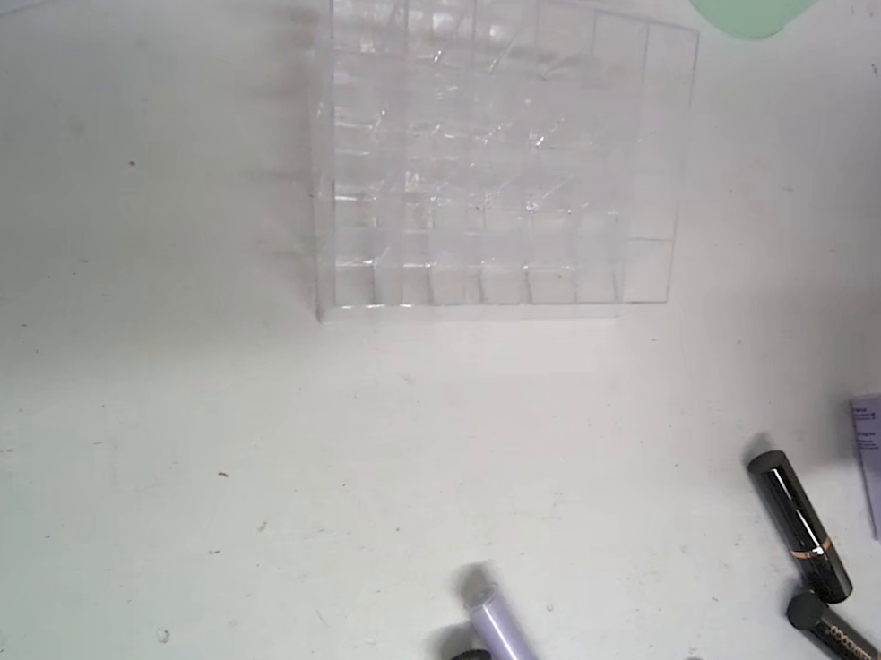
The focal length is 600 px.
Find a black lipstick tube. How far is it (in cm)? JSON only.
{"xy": [770, 470], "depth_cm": 30.7}
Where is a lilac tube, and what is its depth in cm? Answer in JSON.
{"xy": [488, 612], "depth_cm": 24.4}
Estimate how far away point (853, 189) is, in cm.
37.9
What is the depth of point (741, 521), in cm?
31.5
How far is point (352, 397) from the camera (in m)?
0.246
